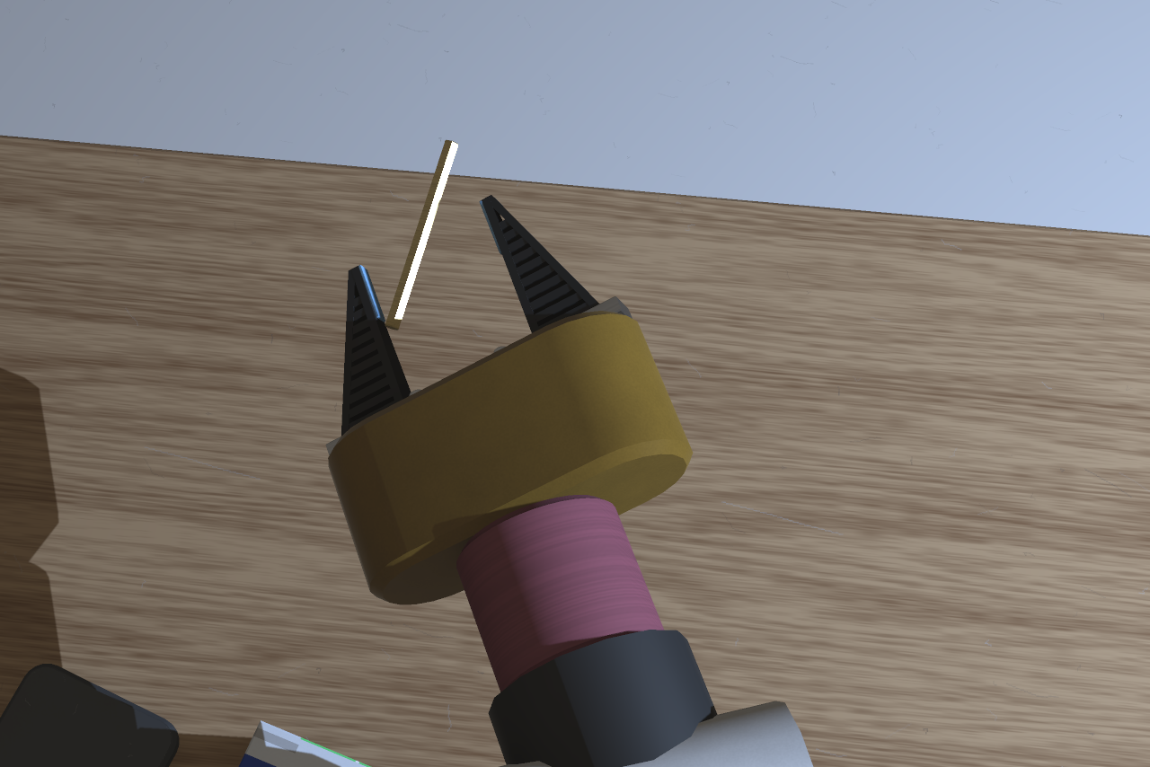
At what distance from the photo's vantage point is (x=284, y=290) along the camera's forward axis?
2.805 feet

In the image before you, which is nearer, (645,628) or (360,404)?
(645,628)

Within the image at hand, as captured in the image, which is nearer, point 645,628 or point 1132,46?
point 645,628

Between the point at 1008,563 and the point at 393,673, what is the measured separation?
0.864 ft

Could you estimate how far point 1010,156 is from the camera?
1.655 m

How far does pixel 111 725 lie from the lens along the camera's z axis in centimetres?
77.6

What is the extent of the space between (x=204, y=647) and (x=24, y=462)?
11.7 centimetres

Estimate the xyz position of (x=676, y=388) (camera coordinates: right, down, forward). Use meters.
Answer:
(0.045, 0.002, 0.836)

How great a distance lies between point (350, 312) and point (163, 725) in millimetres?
199

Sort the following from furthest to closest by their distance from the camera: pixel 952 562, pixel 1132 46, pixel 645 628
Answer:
pixel 1132 46
pixel 952 562
pixel 645 628

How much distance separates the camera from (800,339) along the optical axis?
2.768ft

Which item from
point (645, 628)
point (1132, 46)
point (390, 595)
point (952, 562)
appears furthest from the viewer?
point (1132, 46)

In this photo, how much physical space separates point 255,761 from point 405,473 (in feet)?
0.523

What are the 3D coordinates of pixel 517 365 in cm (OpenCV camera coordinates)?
(-1.9, -0.6, 64.9)

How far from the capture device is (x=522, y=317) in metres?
0.849

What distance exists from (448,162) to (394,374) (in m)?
0.085

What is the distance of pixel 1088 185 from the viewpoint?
164.4 cm

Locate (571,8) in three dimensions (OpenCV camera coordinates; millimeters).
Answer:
(-3, -338, 1713)

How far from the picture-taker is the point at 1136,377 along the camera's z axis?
0.836m

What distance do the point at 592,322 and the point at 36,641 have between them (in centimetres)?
30.4

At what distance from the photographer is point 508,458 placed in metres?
0.640

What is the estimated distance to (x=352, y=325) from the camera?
70.2cm

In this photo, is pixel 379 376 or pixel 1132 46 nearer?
pixel 379 376
